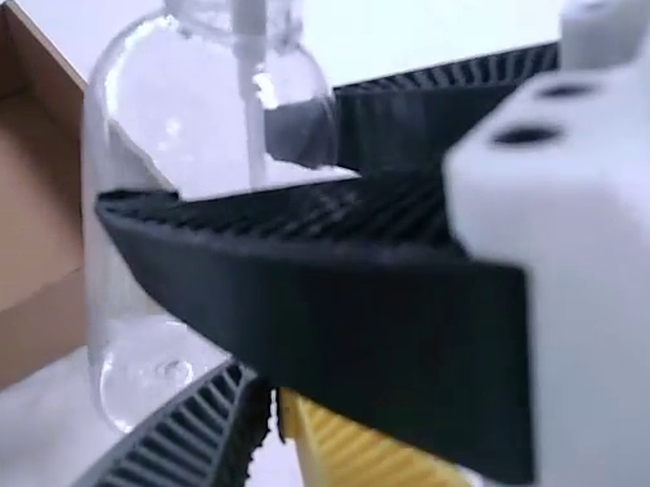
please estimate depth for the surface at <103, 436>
roughly 215 mm
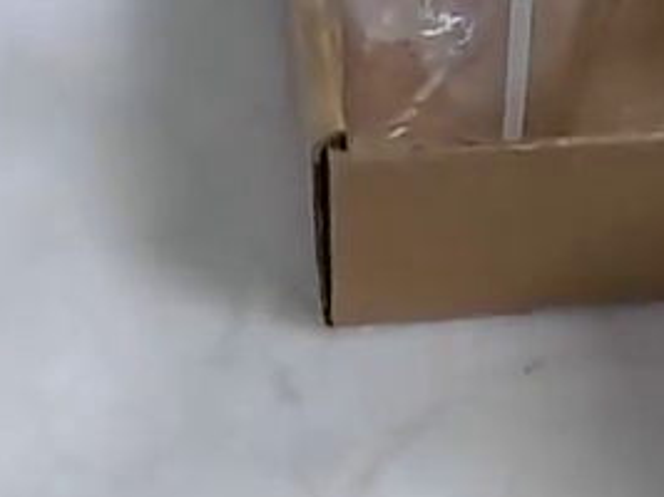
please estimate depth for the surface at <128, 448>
roughly 194 mm
